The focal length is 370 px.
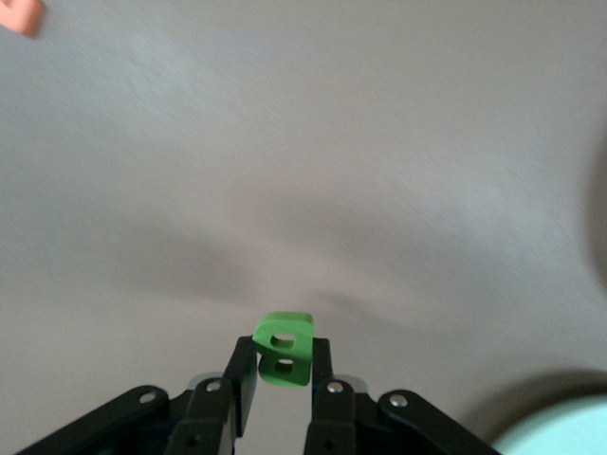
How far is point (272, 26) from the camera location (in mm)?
191

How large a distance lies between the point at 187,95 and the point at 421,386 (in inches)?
8.90

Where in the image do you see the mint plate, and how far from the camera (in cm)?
(561,433), 24.1 cm

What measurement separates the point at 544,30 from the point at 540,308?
0.16 m

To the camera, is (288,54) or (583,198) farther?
(583,198)

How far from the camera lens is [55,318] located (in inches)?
8.61

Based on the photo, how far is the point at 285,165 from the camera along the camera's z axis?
0.21 m

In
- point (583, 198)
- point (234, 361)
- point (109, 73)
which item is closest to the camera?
point (234, 361)

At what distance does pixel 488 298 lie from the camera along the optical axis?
0.744 feet

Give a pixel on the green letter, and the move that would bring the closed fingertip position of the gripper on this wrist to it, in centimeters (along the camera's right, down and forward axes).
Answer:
(283, 349), offset (0.1, -1.4, -1.3)

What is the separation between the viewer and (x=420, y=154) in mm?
207

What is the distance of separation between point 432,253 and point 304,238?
77 millimetres

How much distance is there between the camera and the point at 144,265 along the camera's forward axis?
0.21 metres

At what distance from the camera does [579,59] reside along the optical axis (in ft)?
0.66

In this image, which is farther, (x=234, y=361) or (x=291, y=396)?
(x=291, y=396)

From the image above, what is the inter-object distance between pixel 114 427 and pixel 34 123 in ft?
0.58

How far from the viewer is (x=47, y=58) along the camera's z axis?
19.0 centimetres

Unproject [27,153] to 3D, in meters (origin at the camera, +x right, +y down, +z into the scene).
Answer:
(-0.152, -0.043, 0.199)

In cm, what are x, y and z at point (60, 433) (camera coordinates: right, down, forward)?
(-6.4, 5.2, 9.4)

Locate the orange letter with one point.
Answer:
(22, 14)
